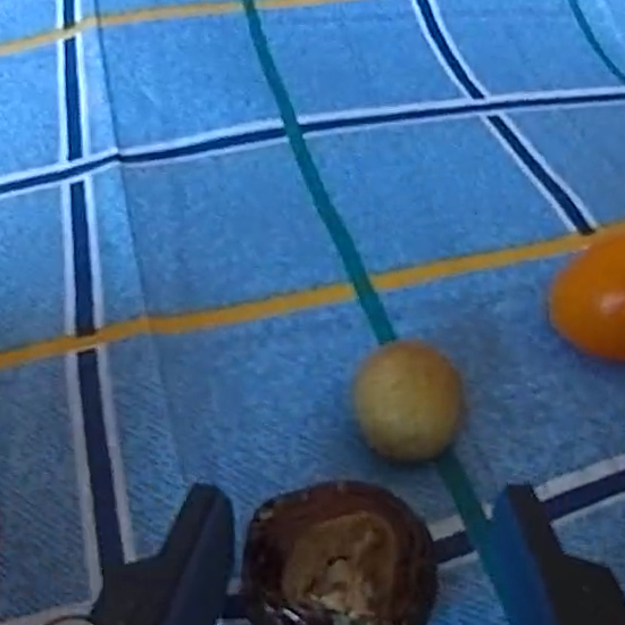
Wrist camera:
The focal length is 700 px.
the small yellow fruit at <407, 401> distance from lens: 5.8 inches
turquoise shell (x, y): Turquoise shell not found
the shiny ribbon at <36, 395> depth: Not visible
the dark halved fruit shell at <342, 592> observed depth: 4.4 inches
